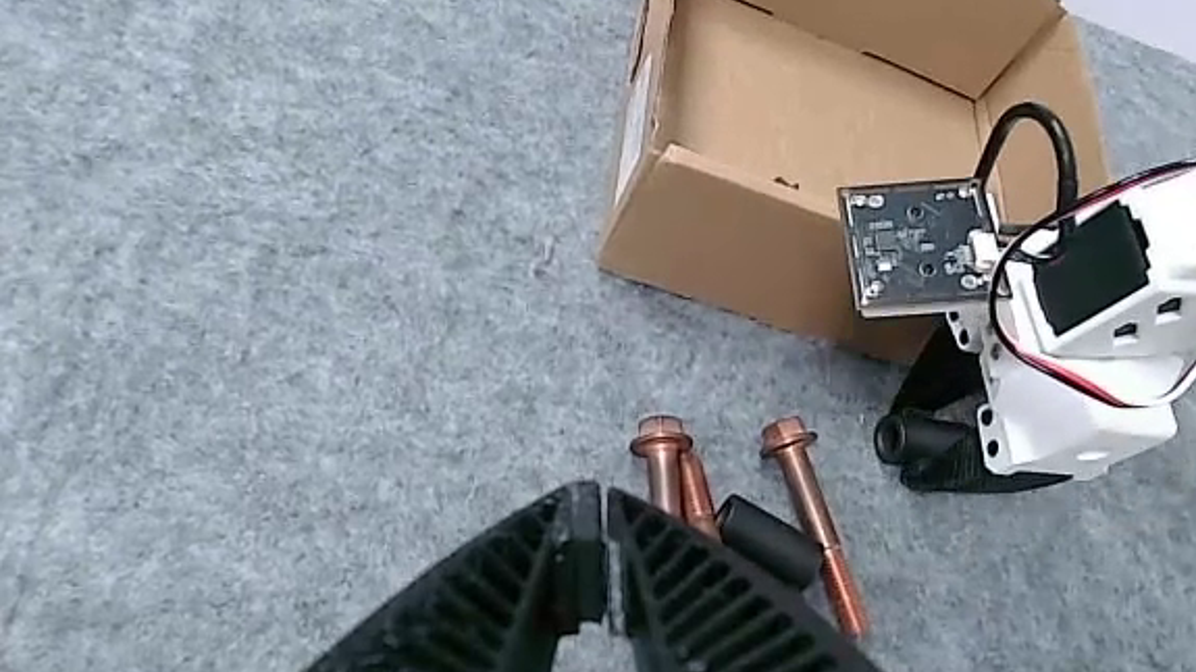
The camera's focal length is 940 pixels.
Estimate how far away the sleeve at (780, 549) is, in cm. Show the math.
True size ≈ 3.7 cm
Endpoints: (719, 512), (820, 573)
Apparent size = sqrt((820 - 719)^2 + (573 - 512)^2) = 118 px
Distance from the camera = focal length * true size / apparent size = 940 * 3.7 / 118 = 29.5 cm
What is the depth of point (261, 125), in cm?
34.7
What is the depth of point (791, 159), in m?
0.424
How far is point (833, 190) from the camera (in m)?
0.420
